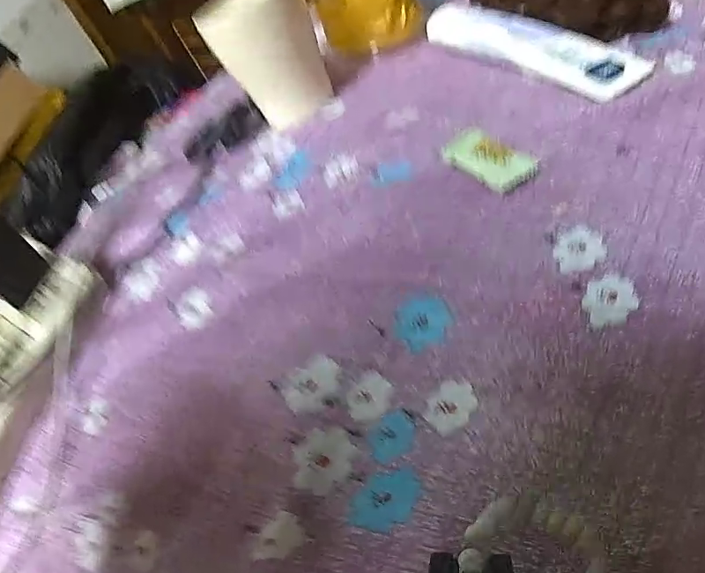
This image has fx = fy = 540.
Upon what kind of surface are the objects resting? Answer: The objects rest on a purple cloth with a pattern of white and blue flowers.
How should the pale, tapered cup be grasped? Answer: Gently around its sides, without crushing it.
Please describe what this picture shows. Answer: The picture is a somewhat blurred view of a floral cloth bearing a pale cup, a small light green block-like item, a white elongated object and an amber-coloured item, with dark clutter in the background.
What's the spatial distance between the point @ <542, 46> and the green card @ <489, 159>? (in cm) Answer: 11.4 cm
